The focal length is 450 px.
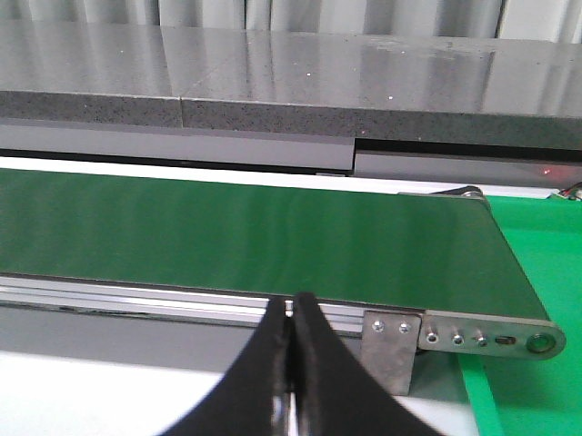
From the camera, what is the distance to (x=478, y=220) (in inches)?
14.27

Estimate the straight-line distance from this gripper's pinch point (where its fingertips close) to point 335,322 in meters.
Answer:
0.170

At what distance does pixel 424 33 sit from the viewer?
104.9 cm

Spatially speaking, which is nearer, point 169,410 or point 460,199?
point 169,410

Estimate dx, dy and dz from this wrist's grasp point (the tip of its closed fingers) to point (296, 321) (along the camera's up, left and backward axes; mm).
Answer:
(7, 1, 20)

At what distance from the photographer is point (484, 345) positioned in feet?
0.874

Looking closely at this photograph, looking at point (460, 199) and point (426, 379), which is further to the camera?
point (460, 199)

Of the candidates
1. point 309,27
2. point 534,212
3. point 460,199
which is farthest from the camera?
point 309,27

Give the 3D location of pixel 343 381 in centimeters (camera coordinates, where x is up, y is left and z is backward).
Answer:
(-2.9, -0.9, -7.5)

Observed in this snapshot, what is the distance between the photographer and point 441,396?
0.300m

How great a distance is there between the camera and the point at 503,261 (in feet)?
1.031

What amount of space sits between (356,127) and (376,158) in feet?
0.194

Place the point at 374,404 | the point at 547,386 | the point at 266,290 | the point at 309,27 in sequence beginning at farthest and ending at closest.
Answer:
the point at 309,27, the point at 547,386, the point at 266,290, the point at 374,404

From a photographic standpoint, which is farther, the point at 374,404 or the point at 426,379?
the point at 426,379

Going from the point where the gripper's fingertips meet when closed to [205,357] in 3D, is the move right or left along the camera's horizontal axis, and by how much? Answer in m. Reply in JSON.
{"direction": "left", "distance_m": 0.062}

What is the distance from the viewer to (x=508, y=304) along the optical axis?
27.5cm

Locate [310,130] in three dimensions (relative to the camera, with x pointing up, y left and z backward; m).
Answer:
(0.096, -0.028, -0.558)

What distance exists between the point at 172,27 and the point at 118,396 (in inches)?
36.06

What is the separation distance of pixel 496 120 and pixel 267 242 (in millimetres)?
352

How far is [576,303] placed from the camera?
14.99 inches

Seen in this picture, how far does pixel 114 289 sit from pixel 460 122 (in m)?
0.431

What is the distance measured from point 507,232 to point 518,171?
5.58 inches

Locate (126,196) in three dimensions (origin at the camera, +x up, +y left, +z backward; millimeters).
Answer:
(9, 139, -387)

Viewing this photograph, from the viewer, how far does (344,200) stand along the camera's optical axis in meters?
0.389

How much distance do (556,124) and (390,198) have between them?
27.5 centimetres

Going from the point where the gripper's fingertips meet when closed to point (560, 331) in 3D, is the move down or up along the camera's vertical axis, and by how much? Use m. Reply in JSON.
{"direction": "down", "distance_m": 0.039}

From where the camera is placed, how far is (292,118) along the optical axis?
0.552 m
